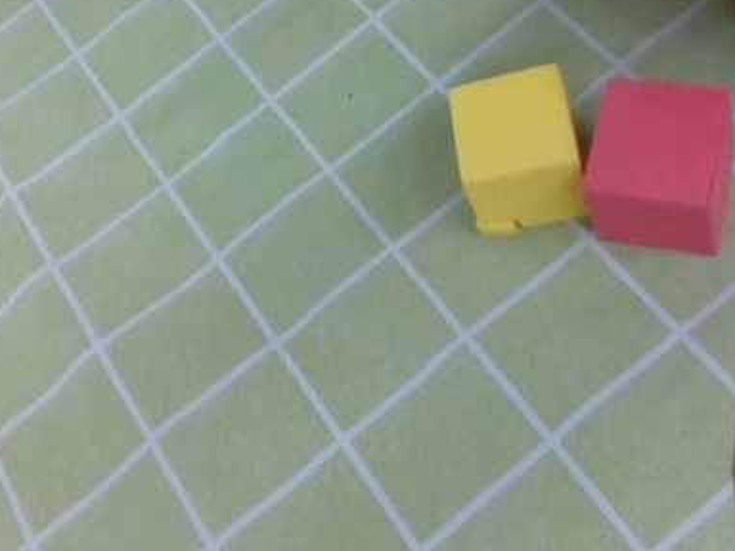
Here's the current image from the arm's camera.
Q: Measure the width of the yellow cube from the image.
A: 1.4 in, roughly.
Q: Grasp planning: width of the pink block at (659,171)?
A: 1.5 in
Q: Find the distance between the yellow cube at (513,127) and the pink block at (659,171).
A: I get 1.8 in.
Q: What distance separates the pink block at (659,171) from the camera?
A: Somewhere near 12.7 in.
